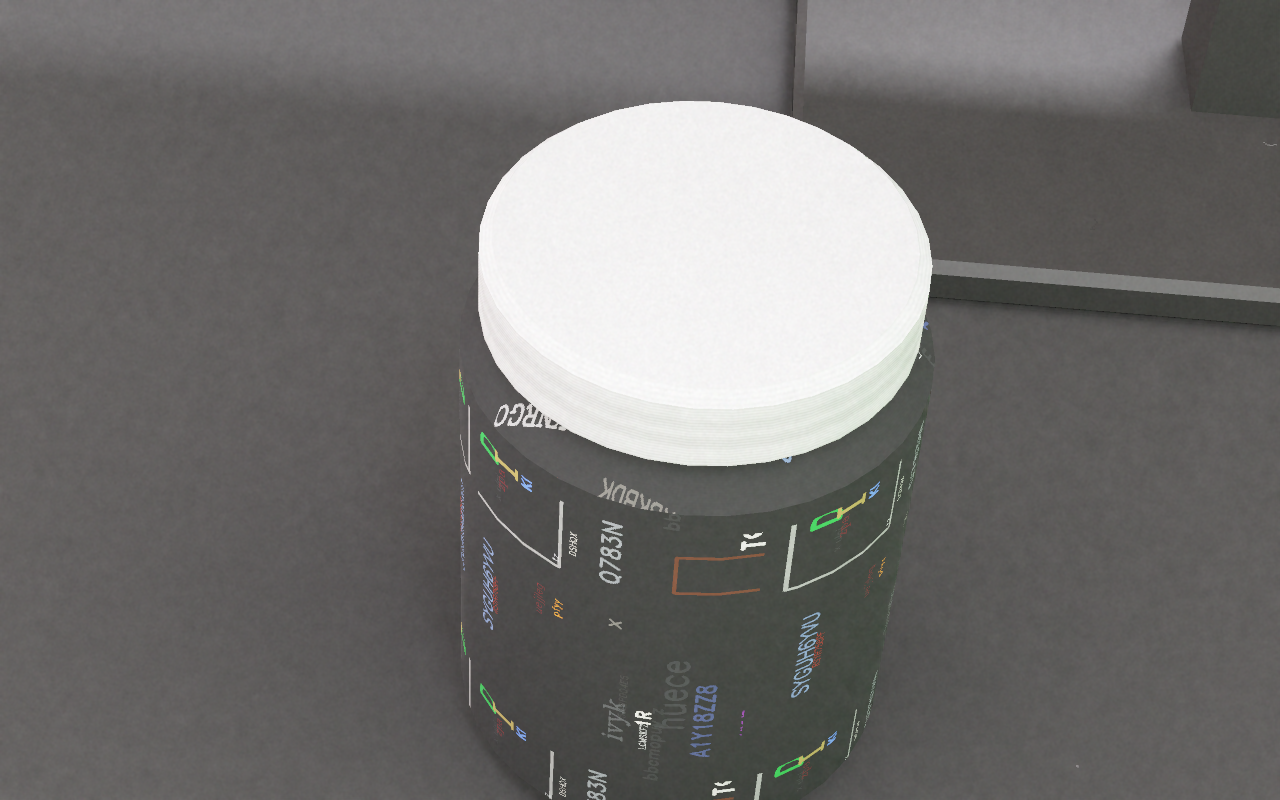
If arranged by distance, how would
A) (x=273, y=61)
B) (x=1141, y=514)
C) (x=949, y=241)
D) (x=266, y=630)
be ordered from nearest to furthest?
(x=266, y=630)
(x=1141, y=514)
(x=949, y=241)
(x=273, y=61)

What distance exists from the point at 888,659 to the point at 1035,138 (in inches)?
5.29

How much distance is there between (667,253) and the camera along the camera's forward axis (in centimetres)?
34.5

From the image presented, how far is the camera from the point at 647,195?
353 millimetres

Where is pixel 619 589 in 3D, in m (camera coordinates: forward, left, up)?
(0.352, 0.003, -0.027)

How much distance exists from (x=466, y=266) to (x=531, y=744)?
0.425 ft

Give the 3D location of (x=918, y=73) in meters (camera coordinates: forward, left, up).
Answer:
(0.522, -0.058, 0.068)

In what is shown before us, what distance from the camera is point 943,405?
0.468 m

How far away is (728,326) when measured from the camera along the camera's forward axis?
335 millimetres

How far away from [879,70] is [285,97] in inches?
4.91

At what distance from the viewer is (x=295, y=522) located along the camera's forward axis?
0.440 metres

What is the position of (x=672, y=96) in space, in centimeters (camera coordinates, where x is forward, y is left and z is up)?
(52.9, -0.7, 6.4)

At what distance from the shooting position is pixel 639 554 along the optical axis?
0.345 metres

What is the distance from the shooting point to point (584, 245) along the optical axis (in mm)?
345

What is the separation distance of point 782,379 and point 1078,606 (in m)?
0.127

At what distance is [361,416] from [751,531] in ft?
0.447

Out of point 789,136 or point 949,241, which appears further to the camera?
point 949,241

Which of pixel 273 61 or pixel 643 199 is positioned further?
pixel 273 61

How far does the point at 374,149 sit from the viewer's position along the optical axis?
512 millimetres

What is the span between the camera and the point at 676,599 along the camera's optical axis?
351 mm

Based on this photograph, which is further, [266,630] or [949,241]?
[949,241]

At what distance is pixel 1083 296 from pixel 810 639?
0.472 feet

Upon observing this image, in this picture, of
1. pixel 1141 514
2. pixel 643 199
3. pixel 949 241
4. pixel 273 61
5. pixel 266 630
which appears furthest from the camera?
pixel 273 61
